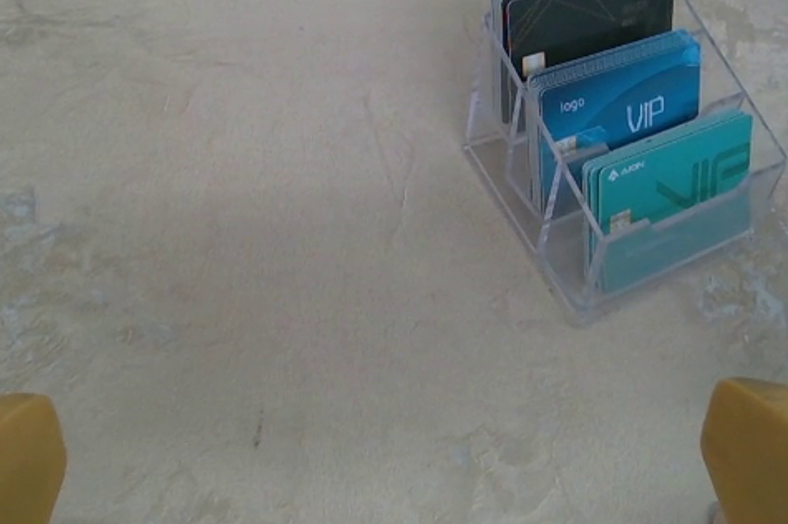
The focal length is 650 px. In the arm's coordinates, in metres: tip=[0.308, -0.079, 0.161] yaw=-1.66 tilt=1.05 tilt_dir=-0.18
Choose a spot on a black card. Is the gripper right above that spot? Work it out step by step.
Black card: pixel (593, 0)
Spot straight below the gripper: (303, 522)
Gap right in the picture ≈ 0.102 m
Gap up in the picture ≈ 0.188 m
Picture right, in the arm's axes = (cos(yaw), sin(yaw)) = (cos(-1.66), sin(-1.66)) = (-0.089, -0.996)
Picture up, in the arm's axes = (-sin(yaw), cos(yaw)) = (0.996, -0.089)
Move = gap right · picture right + gap up · picture up = 0.102 · (-0.089, -0.996) + 0.188 · (0.996, -0.089) = (0.178, -0.118) m
New position = tip + move = (0.308, -0.079) + (0.178, -0.118) = (0.486, -0.197) m
Length of the move = √(0.178² + (-0.118)²) = 0.214 m
Lined up (within 0.02 m)? 0.214 ≥ 0.02, so no
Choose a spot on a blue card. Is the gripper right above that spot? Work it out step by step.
Blue card: pixel (626, 100)
Spot straight below the gripper: (303, 522)
Gap right in the picture ≈ 0.118 m
Gap up in the picture ≈ 0.152 m
Picture right, in the arm's axes = (cos(yaw), sin(yaw)) = (cos(-1.66), sin(-1.66)) = (-0.089, -0.996)
Picture up, in the arm's axes = (-sin(yaw), cos(yaw)) = (0.996, -0.089)
Move = gap right · picture right + gap up · picture up = 0.118 · (-0.089, -0.996) + 0.152 · (0.996, -0.089) = (0.141, -0.131) m
New position = tip + move = (0.308, -0.079) + (0.141, -0.131) = (0.449, -0.210) m
Length of the move = √(0.141² + (-0.131)²) = 0.192 m
Lined up (within 0.02 m)? 0.192 ≥ 0.02, so no
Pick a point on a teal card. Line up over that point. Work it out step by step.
Teal card: pixel (676, 174)
Spot straight below the gripper: (303, 522)
Gap right in the picture ≈ 0.140 m
Gap up in the picture ≈ 0.126 m
Picture right, in the arm's axes = (cos(yaw), sin(yaw)) = (cos(-1.66), sin(-1.66)) = (-0.089, -0.996)
Picture up, in the arm's axes = (-sin(yaw), cos(yaw)) = (0.996, -0.089)
Move = gap right · picture right + gap up · picture up = 0.140 · (-0.089, -0.996) + 0.126 · (0.996, -0.089) = (0.113, -0.151) m
New position = tip + move = (0.308, -0.079) + (0.113, -0.151) = (0.421, -0.230) m
Length of the move = √(0.113² + (-0.151)²) = 0.189 m
Already lined up (within 0.02 m)? 0.189 ≥ 0.02, so no
